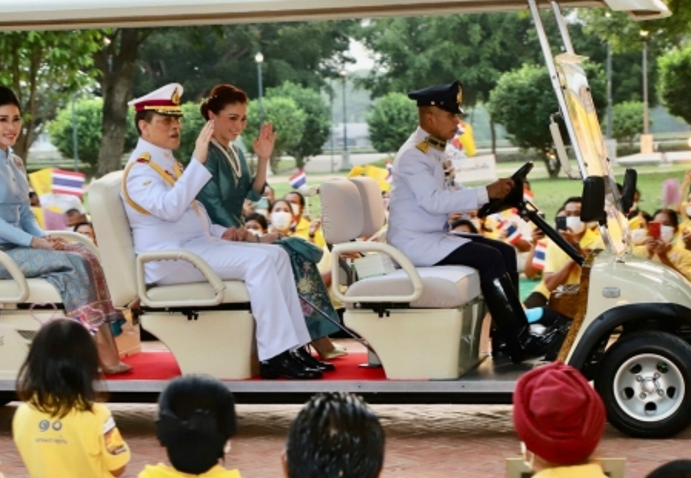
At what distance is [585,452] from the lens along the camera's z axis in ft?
10.6

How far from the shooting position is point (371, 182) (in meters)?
8.05

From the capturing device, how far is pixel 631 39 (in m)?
21.3

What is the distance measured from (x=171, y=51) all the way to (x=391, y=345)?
3378cm

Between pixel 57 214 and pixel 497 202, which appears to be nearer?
pixel 497 202

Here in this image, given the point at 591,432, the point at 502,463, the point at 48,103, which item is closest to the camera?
the point at 591,432

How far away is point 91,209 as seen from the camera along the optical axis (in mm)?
7524

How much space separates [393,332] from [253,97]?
3485cm

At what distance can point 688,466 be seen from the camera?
2759 mm

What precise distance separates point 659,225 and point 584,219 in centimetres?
514

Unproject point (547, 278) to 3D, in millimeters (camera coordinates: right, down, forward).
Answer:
(1389, 276, 9862)

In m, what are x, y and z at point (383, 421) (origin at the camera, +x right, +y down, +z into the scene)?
(0.22, 1.07, 8.32)

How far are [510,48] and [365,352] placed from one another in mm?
32377

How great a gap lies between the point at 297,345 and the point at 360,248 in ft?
1.99

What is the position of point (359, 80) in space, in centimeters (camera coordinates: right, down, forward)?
(40, -462, 4165)

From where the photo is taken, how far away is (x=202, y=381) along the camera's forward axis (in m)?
3.39

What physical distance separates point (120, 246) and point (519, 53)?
1304 inches

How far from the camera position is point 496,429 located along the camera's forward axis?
26.2 feet

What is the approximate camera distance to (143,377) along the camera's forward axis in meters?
7.66

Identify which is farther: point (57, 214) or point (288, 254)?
point (57, 214)

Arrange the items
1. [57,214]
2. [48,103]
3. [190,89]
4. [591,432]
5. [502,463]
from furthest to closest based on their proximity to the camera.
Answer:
[190,89] > [48,103] > [57,214] > [502,463] > [591,432]

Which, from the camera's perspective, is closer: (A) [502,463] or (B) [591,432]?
(B) [591,432]

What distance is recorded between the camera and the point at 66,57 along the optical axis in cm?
1546
